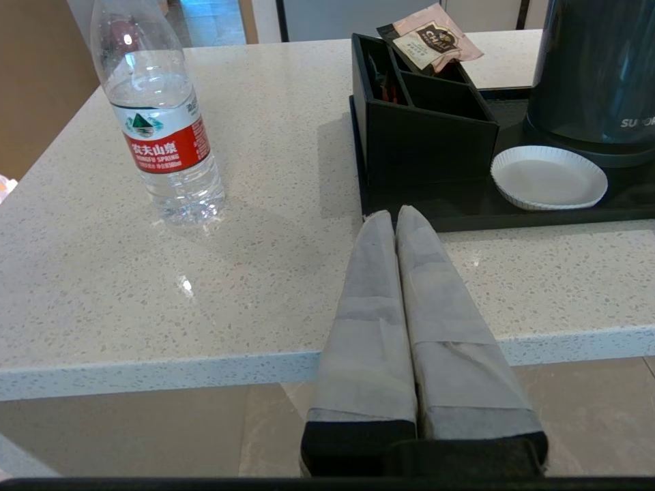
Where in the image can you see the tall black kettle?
(605, 69)

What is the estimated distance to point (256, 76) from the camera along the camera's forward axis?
26.04 inches

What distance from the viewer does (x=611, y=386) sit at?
1234 millimetres

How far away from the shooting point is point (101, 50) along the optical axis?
313 millimetres

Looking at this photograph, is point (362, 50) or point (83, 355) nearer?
point (83, 355)

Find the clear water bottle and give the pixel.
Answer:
(158,130)

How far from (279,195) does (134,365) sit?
201mm

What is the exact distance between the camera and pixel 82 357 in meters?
0.326

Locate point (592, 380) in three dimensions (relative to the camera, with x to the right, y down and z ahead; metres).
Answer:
(0.778, 0.397, 1.251)

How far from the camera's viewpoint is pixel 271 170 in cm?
47.3

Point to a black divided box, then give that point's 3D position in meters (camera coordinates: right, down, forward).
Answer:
(425, 115), at (0.084, -0.111, 0.377)

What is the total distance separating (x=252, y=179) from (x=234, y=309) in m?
0.169

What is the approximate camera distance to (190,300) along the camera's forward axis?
35.4 centimetres

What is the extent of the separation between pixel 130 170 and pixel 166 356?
258 mm

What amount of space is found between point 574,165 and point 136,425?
620mm

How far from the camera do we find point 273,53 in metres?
0.729

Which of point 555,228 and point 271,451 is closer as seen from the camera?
point 555,228

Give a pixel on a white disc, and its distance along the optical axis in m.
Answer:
(550,176), 0.425 m

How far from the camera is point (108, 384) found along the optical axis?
1.093 ft

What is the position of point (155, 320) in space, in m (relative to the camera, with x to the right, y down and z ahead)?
(-0.129, 0.056, 0.343)

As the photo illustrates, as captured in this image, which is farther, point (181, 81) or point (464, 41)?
point (464, 41)
